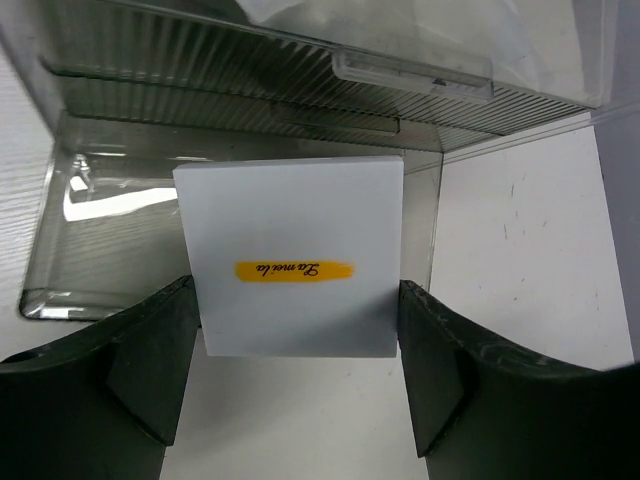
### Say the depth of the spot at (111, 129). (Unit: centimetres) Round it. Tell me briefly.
Depth: 24 centimetres.

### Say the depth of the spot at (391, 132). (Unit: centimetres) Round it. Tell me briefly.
Depth: 21 centimetres.

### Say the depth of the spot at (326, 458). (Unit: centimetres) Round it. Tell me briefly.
Depth: 29 centimetres.

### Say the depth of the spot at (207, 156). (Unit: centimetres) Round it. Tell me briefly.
Depth: 26 centimetres.

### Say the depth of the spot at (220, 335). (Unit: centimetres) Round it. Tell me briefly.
Depth: 15 centimetres.

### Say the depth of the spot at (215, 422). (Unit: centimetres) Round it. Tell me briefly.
Depth: 26 centimetres.

